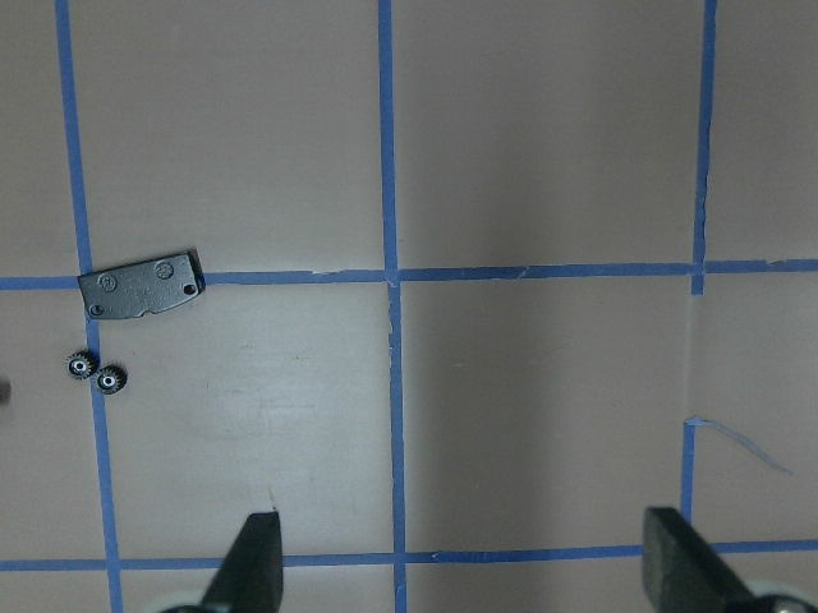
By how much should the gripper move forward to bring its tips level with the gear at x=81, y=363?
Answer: 30.5 cm
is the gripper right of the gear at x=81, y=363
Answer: yep
